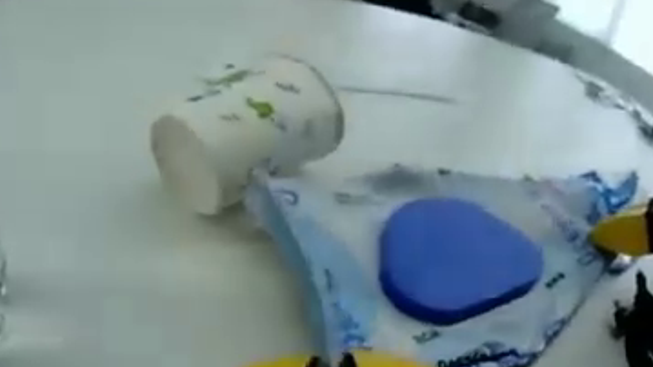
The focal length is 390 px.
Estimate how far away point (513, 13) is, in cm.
184.4
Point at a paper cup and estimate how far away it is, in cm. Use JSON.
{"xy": [268, 115], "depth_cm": 17.3}
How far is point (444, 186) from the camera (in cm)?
23.0
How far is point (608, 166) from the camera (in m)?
0.410
